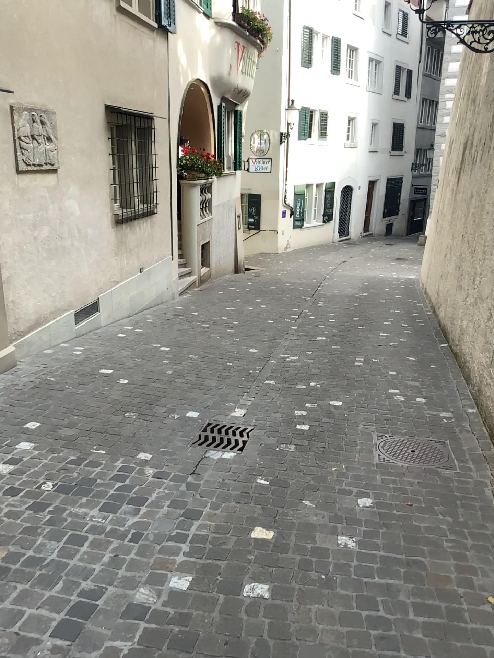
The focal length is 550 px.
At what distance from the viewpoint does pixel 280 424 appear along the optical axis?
4.16m

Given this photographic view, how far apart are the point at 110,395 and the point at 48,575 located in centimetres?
229

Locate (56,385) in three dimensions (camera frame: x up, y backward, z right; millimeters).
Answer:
(-544, -4668, -1614)

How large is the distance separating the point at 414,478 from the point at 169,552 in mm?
1618

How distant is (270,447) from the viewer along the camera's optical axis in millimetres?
3744

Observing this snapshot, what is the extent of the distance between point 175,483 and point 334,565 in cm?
110

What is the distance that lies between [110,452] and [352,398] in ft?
7.05

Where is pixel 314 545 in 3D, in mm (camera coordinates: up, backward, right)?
(-1063, -2607, 323)

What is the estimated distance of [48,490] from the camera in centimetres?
298

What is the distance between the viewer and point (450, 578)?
2.38 m

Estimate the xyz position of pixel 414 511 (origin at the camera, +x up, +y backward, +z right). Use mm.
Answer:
(-1025, -2955, 908)

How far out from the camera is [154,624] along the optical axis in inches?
81.1

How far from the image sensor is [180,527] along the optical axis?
273cm

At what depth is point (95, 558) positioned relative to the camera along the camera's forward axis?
2443 millimetres

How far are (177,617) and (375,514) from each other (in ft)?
4.11

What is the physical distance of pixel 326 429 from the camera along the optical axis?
4082 mm

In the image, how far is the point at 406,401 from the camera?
4676mm

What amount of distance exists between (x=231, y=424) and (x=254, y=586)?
187 centimetres
